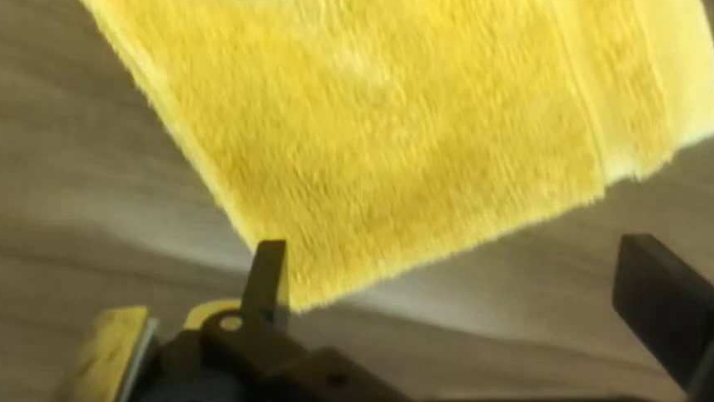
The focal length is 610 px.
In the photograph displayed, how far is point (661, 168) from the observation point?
232mm

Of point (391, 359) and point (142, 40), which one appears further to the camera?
point (391, 359)

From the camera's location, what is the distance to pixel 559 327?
26.4cm

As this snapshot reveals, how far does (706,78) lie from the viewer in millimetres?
214

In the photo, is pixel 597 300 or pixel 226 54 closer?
pixel 226 54

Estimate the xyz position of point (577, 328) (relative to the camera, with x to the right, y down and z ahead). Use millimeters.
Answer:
(95, 55, 264)

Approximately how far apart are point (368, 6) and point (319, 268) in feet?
0.334

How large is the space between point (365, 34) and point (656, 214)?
0.136 m

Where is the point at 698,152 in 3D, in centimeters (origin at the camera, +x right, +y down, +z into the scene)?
(12.9, -1.8, 23.0)

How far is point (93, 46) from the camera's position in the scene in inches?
7.99

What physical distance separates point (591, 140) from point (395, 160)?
7.2 centimetres

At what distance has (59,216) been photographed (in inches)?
9.06

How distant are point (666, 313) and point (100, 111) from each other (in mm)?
186

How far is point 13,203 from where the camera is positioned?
0.744 feet

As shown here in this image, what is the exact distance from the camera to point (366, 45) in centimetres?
20.4

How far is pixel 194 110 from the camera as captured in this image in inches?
8.30

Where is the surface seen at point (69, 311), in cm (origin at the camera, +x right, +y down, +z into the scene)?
(-11.9, 4.5, 25.0)

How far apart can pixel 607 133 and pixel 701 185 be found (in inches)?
1.89

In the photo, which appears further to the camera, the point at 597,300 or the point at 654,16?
the point at 597,300

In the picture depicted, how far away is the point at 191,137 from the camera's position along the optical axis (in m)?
0.215

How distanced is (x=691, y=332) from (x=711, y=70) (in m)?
0.127
